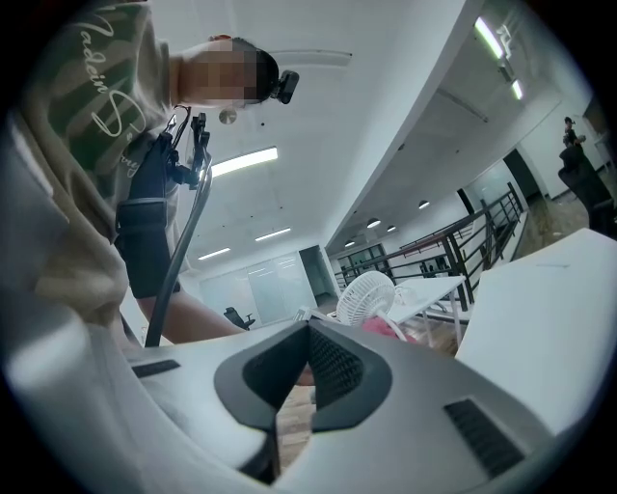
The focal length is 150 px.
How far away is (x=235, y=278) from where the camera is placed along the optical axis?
5.16 m

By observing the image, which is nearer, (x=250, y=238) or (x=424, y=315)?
(x=424, y=315)

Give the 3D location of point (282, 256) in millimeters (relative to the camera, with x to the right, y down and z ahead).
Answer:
(-940, 449, 5537)

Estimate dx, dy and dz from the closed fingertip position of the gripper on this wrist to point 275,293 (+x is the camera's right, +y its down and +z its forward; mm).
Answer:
(-1174, 1764, 5019)

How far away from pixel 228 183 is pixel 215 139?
3.862 ft

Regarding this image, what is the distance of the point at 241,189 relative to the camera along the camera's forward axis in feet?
10.64

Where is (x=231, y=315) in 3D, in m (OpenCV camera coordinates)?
(-2.202, 2.060, 3.716)

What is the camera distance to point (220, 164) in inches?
63.18

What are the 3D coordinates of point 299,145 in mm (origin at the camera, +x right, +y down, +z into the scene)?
(-158, -1976, 2553)

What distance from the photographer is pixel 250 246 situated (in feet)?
18.12

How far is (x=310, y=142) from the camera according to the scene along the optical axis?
253.1 cm

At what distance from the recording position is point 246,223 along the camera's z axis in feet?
15.70

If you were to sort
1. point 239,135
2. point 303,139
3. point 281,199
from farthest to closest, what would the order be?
1. point 281,199
2. point 303,139
3. point 239,135

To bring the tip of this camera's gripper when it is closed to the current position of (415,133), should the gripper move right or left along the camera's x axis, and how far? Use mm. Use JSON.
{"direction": "right", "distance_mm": 2650}

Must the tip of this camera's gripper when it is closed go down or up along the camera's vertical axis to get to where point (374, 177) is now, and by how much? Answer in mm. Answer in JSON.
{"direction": "up", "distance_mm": 1058}

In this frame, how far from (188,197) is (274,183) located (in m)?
2.09

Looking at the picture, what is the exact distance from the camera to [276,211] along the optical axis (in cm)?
473.2

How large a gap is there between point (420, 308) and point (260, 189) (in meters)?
3.81

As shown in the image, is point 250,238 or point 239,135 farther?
point 250,238

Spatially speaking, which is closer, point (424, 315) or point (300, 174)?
point (424, 315)

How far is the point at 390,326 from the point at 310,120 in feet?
9.67

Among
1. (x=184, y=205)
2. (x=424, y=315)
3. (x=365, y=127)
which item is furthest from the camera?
(x=184, y=205)

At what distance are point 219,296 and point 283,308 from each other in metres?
2.54

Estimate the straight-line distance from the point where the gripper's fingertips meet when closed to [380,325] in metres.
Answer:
0.20

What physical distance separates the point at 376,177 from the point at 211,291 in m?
6.30

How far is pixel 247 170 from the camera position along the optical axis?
2772mm

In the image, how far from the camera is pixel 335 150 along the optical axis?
256.0 cm
